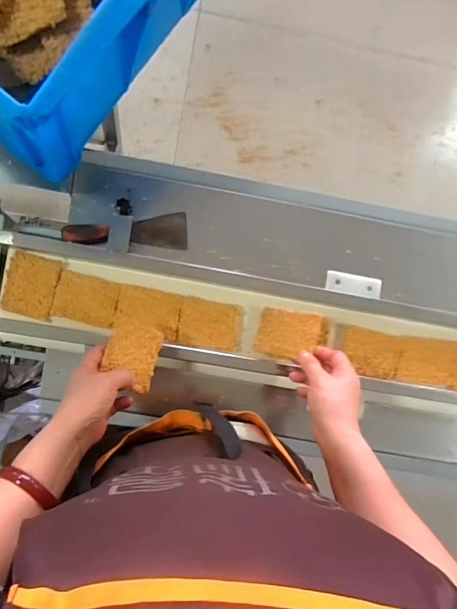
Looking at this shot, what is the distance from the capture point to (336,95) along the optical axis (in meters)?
1.50

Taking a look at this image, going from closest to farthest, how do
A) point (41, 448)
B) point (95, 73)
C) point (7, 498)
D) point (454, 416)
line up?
point (7, 498), point (41, 448), point (95, 73), point (454, 416)

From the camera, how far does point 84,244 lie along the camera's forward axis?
23.17 inches

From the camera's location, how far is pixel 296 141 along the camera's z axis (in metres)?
1.47

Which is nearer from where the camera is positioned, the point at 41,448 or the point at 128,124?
the point at 41,448

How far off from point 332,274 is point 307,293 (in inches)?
1.86

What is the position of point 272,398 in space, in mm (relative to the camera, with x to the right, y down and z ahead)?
(74, 174, 746)

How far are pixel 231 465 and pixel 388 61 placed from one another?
1647 mm

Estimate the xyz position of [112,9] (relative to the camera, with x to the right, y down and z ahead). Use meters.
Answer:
(-0.107, -0.255, 0.405)

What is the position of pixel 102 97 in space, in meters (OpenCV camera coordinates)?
(-0.146, -0.227, 0.499)

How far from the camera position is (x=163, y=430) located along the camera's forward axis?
0.49 meters

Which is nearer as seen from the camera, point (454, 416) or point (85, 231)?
point (85, 231)

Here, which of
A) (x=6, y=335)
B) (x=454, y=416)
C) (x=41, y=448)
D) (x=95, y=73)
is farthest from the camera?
(x=454, y=416)

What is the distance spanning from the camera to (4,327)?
1.810 feet

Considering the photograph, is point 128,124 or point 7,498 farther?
point 128,124

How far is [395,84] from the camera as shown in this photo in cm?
163.1

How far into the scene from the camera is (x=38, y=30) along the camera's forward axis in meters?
0.48

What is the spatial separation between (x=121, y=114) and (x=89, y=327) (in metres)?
1.03

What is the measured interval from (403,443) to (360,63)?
129.9 centimetres

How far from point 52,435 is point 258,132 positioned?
1279 millimetres

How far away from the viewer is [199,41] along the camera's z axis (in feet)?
4.77

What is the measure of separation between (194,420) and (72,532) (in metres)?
0.28

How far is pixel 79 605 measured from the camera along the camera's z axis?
0.542 feet
